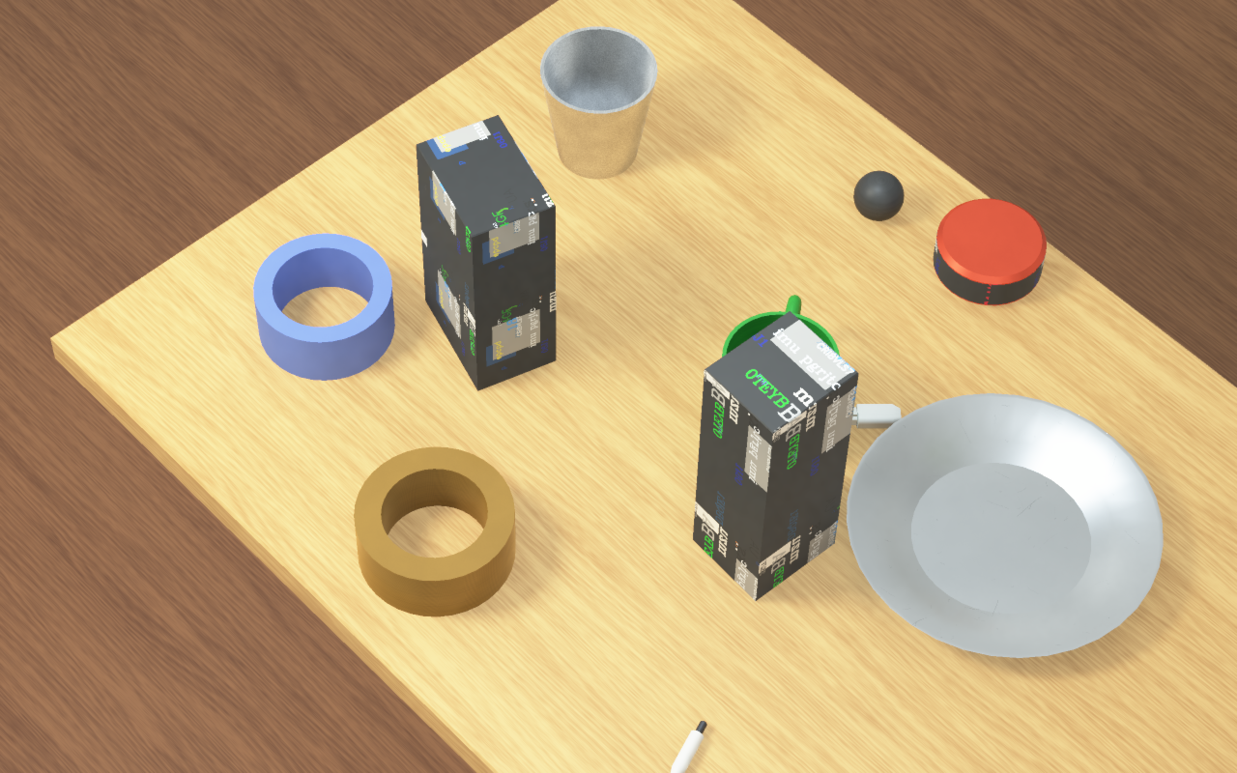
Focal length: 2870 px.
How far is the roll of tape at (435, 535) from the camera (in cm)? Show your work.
Physical span ≈ 12.4 cm
Endpoints: (427, 447), (444, 615)
Apparent span = √((444 - 427)² + (615 - 447)²) = 169 px
Depth = focal length · physical span / apparent span = 2870 · 12.4 / 169 = 210.6 cm
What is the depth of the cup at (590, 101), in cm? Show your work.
Physical span ≈ 11.7 cm
Endpoints: (572, 171), (610, 27)
Apparent span = √((610 - 572)² + (171 - 27)²) = 149 px
Depth = focal length · physical span / apparent span = 2870 · 11.7 / 149 = 225.4 cm
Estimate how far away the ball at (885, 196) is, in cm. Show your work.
Physical span ≈ 3.9 cm
Endpoints: (853, 196), (904, 196)
Apparent span = 904 - 853 = 51 px
Depth = focal length · physical span / apparent span = 2870 · 3.9 / 51 = 219.5 cm
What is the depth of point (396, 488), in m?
2.063
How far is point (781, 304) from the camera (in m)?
2.219
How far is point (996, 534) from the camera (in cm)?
209.3
